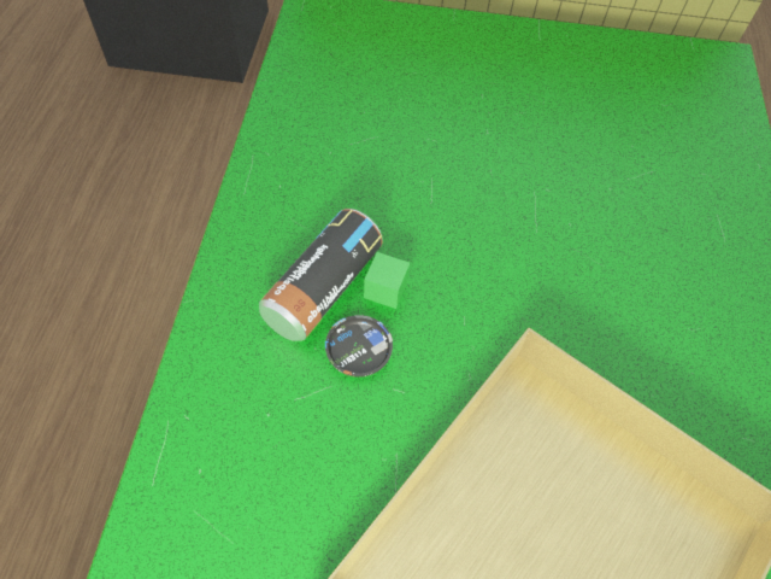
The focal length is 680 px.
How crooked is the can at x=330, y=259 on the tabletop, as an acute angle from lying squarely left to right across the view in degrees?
57

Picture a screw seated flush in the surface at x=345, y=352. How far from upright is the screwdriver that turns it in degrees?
0

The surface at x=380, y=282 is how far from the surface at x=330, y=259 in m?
0.051

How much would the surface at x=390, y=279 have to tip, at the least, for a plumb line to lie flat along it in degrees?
90

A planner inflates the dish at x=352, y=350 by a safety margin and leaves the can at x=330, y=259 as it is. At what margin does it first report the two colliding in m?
0.013

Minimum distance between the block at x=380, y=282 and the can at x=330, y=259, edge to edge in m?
0.005

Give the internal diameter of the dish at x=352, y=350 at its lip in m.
0.057

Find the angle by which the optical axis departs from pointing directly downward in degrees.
32

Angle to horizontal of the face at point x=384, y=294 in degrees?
90

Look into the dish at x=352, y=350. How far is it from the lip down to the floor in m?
0.007

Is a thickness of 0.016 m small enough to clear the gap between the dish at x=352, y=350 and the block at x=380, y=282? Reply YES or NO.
YES.

